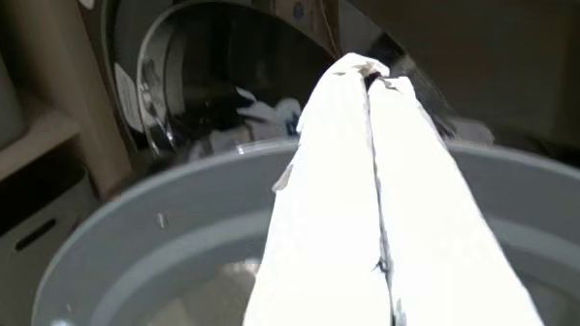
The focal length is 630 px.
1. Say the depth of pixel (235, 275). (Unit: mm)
398mm
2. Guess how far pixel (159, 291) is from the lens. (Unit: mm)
423mm
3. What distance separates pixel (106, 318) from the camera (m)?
0.449m
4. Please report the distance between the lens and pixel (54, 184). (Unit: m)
1.083m
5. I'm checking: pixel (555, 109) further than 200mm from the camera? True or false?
true
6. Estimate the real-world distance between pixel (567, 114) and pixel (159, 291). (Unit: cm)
30.9cm
